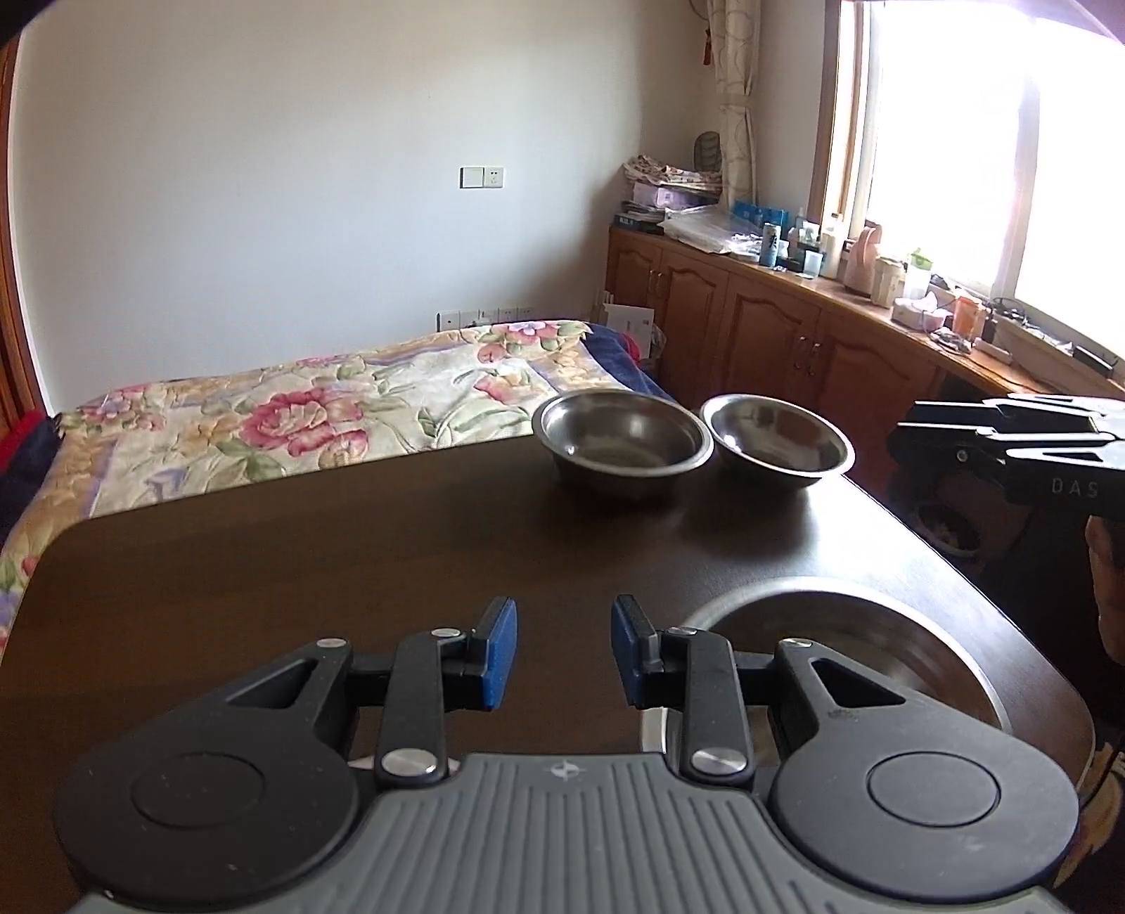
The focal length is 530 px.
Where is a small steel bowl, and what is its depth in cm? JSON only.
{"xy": [626, 446], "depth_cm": 43.0}
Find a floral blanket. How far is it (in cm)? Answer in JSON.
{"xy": [166, 439], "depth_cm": 85.3}
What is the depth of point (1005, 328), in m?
1.047
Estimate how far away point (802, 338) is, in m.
1.384
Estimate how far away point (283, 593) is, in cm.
27.5
